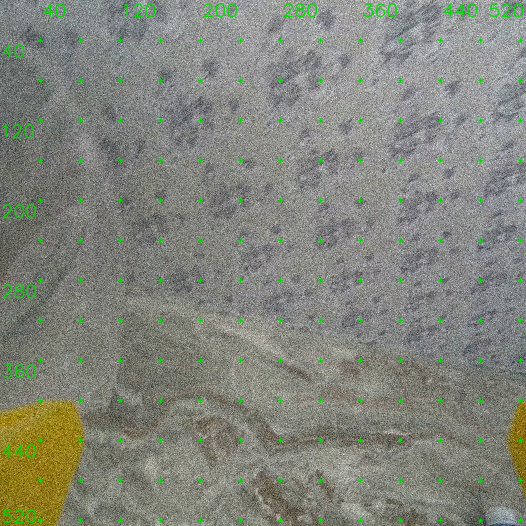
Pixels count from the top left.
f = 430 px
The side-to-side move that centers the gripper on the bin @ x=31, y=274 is 9.0cm left.
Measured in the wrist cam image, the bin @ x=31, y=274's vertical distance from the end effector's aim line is 0.5cm up.
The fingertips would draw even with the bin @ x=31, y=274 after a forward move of 6.1cm.
